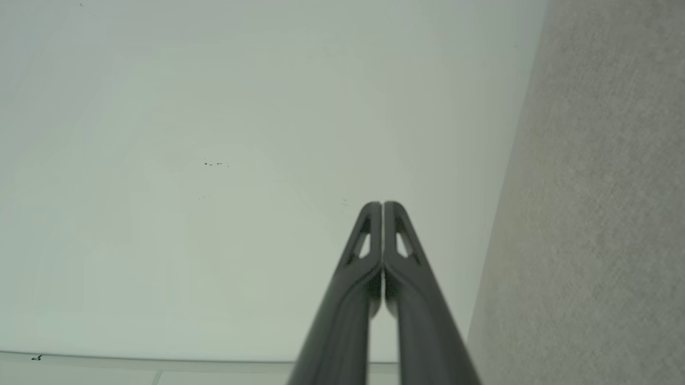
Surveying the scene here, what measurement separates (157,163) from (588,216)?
704 mm

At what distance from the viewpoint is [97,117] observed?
65.2cm

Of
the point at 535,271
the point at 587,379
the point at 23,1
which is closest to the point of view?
the point at 587,379

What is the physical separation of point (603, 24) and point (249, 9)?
47.7cm

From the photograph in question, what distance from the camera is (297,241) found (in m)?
0.755

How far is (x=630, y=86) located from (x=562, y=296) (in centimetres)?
15.8

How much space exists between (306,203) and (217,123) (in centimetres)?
21.9

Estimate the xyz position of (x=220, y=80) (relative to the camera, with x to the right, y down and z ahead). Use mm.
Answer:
(-200, -186, 596)

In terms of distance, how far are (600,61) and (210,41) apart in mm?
536

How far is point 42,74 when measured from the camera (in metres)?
0.616

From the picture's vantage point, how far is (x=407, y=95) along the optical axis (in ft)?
1.864

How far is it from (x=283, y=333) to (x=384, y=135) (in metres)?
0.571

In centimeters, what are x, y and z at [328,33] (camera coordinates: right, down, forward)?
(-2.1, -24.1, 53.2)

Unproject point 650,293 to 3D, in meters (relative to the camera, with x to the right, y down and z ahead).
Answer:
(0.158, 0.053, 0.161)

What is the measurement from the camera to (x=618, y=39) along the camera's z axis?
0.184m

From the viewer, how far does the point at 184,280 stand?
841 millimetres

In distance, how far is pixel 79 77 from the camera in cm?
61.3

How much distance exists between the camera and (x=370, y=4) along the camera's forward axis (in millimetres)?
500

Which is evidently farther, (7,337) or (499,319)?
(7,337)

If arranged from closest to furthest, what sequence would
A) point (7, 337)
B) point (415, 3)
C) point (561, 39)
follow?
point (561, 39), point (415, 3), point (7, 337)

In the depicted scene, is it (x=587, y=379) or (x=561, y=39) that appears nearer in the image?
(x=587, y=379)

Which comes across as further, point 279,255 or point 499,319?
point 279,255

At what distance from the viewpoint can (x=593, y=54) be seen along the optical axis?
0.209m
